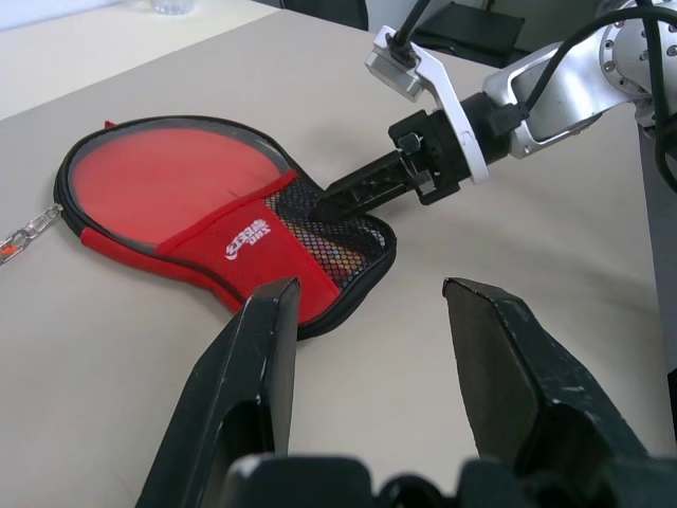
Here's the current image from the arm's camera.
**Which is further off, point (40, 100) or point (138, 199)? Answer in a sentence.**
Point (40, 100) sits farther back.

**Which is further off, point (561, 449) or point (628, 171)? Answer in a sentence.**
Point (628, 171) sits farther back.

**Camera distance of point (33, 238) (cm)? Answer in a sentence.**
The depth is 28.0 centimetres.

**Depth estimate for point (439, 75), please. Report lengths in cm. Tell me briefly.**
Around 25.5 centimetres.

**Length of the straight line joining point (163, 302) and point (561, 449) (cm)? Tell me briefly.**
Roughly 24.6 centimetres in a straight line.

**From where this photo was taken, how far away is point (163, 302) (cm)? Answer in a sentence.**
The camera is 26.2 centimetres from point (163, 302).

